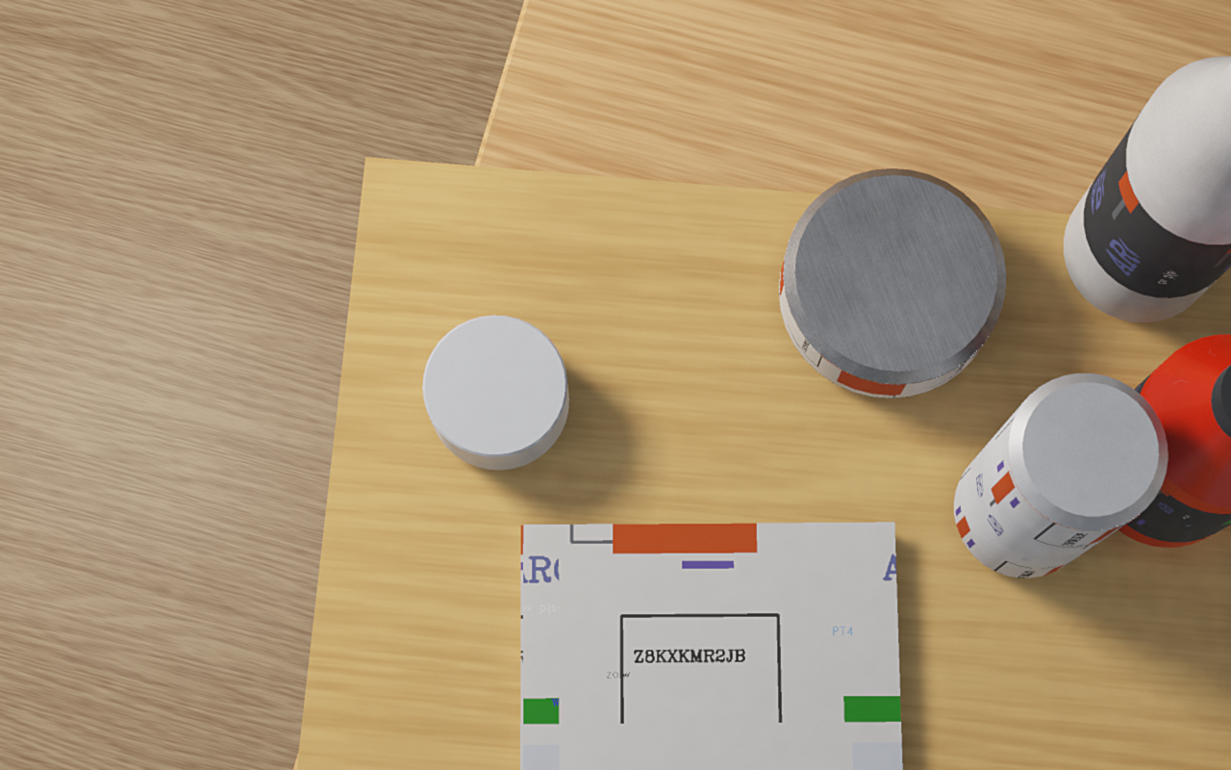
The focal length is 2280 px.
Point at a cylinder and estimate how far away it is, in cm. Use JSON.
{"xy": [496, 392], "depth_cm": 86.3}
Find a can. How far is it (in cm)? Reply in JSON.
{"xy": [891, 283], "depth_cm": 86.7}
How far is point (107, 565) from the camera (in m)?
1.645
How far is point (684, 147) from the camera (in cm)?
91.6
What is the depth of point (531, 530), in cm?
87.4
